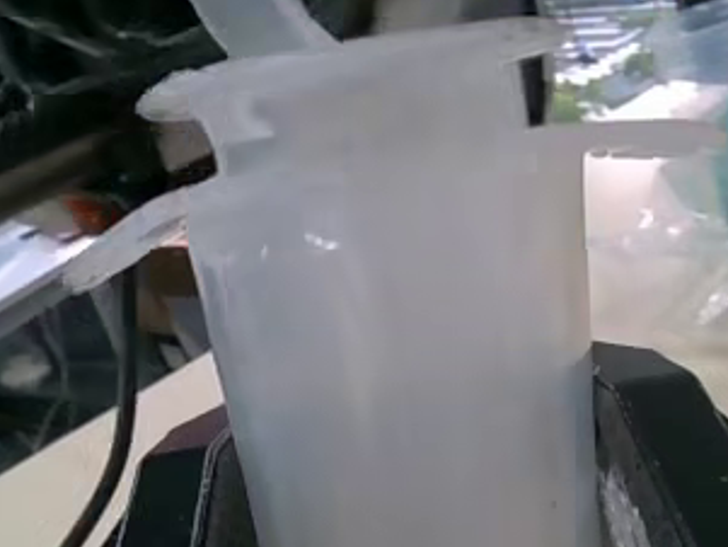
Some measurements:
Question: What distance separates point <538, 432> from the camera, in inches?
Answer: I'd estimate 3.1 in.

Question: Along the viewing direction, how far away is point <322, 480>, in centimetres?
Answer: Looks like 7.8 cm.

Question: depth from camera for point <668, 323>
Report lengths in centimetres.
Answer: About 44.8 cm from the camera.

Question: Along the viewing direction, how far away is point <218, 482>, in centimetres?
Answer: 7.6 cm, roughly.

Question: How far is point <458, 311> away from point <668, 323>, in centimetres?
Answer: That's roughly 39.7 cm.

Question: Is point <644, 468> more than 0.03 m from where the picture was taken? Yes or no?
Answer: yes

